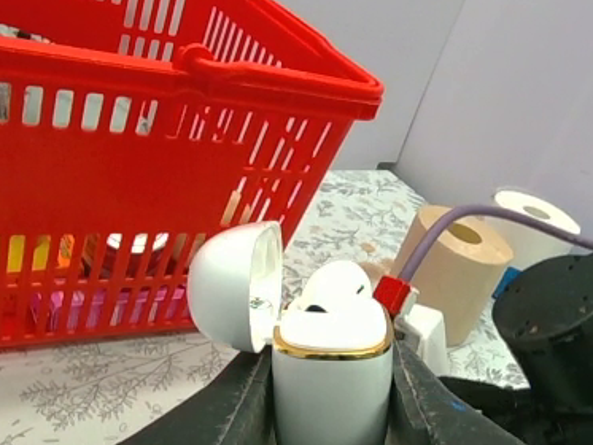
I'd like to know the distance between pixel [544, 40] and pixel [127, 345]. Report lengths in cm. 67.8 cm.
what's the real distance pixel [493, 433] to pixel [472, 94]
Report lengths in cm. 91.1 cm.
Depth estimate for pixel [472, 94], please. Report lengths in cm. 93.7 cm.
Could you check which is nearer to the camera, pixel [326, 377] or pixel [493, 433]? Pixel [493, 433].
camera distance: pixel [544, 40] less than pixel [127, 345]? Write 1 for yes and 0 for no. 0
Depth reading at pixel [563, 286] (cm)? 27.4 cm.
